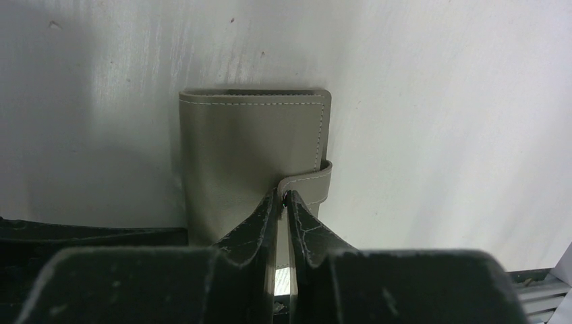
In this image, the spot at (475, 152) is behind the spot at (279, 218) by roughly 7.3 cm.
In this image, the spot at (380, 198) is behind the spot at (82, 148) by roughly 8.2 cm.
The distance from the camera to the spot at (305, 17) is 14.4 cm.
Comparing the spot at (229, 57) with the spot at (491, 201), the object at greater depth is the spot at (491, 201).
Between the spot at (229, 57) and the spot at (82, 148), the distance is 7.9 cm.
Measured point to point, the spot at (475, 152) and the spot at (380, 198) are 9.3 cm apart.
